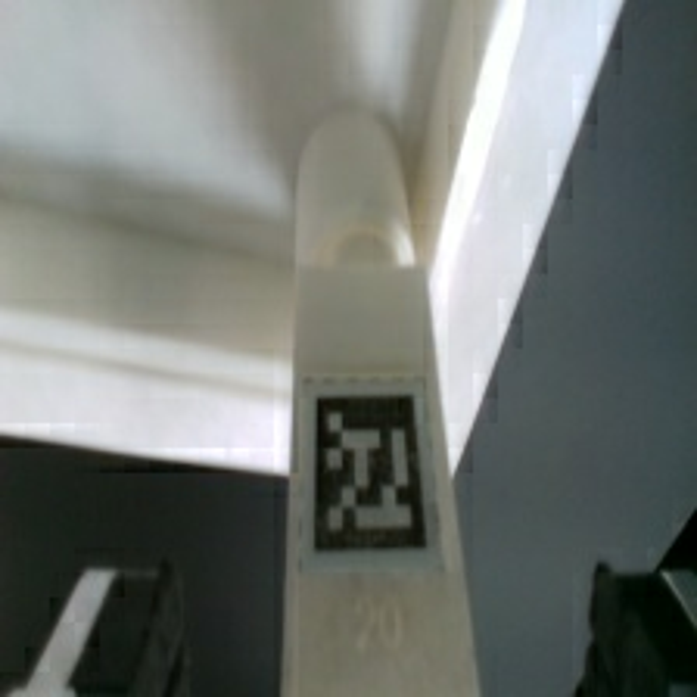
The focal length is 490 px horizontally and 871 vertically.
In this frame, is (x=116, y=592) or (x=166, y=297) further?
(x=166, y=297)

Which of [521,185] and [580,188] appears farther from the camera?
[580,188]

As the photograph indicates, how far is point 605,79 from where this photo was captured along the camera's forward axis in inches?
5.68

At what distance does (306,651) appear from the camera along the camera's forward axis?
7.7 centimetres

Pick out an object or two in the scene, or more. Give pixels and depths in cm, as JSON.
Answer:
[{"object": "panel", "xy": [157, 312], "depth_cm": 13.5}]

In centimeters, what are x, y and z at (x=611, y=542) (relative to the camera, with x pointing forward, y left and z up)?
(23.8, -12.4, -5.4)

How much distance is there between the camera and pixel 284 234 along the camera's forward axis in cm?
15.0

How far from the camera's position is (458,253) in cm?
12.9

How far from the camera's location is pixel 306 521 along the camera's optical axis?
3.39 inches

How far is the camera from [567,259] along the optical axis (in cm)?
17.0

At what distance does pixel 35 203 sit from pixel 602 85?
0.540 feet

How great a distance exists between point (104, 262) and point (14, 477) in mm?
92

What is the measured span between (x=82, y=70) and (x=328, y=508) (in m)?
0.097

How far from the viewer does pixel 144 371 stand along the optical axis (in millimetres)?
134

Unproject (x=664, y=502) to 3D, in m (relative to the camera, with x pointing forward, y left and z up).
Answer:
(0.229, -0.144, -0.042)

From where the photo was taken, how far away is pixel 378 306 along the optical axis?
10.6cm

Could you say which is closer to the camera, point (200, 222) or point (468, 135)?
point (468, 135)

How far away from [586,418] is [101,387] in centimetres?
17.8
